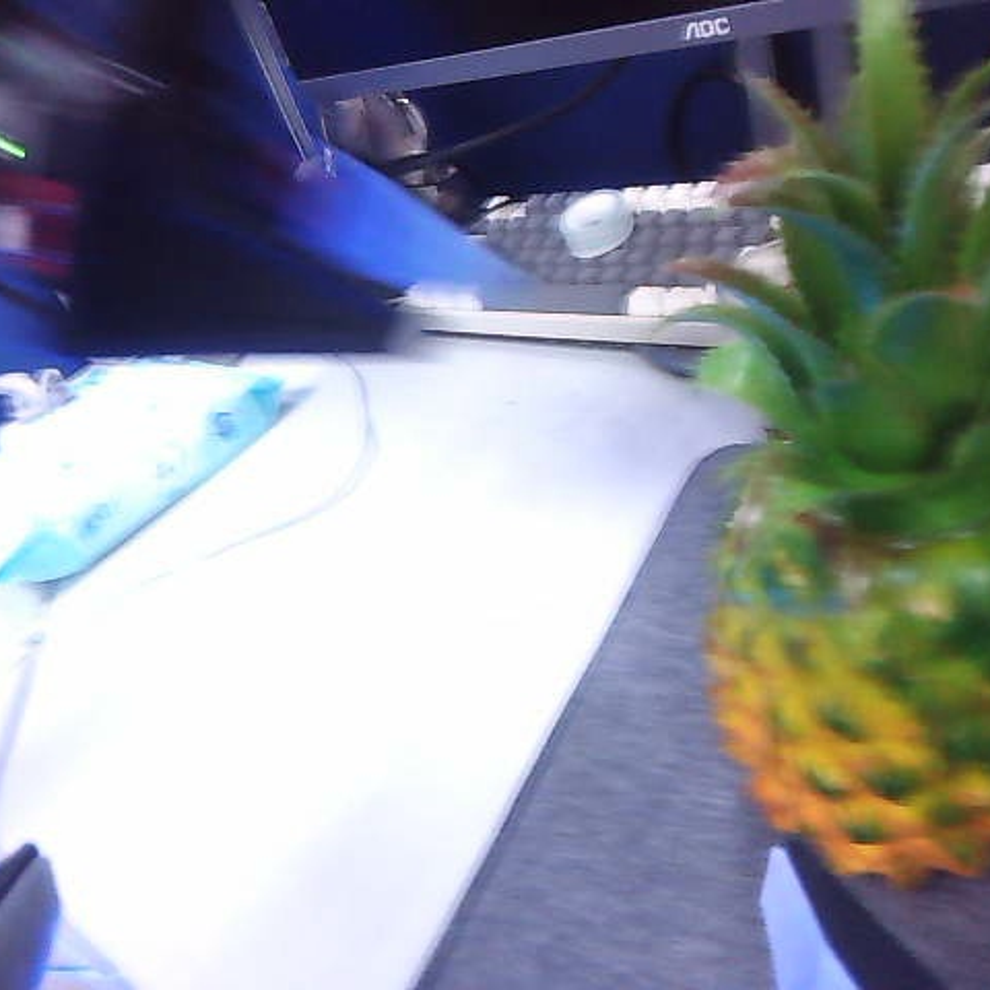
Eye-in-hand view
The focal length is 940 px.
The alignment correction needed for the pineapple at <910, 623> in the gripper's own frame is 0.098 metres right and 0.052 metres down.
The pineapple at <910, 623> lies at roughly 0.208 metres from the camera.
